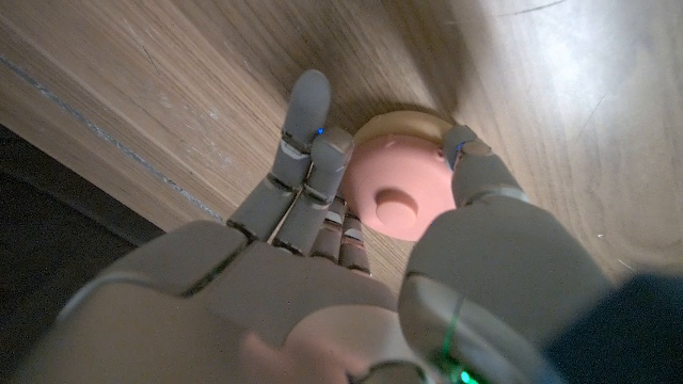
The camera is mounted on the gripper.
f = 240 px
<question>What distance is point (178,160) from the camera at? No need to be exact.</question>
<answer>0.29 m</answer>
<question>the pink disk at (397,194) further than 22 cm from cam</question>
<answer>No</answer>
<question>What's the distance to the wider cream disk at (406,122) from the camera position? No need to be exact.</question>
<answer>0.12 m</answer>
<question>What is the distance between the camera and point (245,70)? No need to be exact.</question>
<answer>0.17 m</answer>
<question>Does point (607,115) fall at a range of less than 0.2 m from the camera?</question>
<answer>Yes</answer>
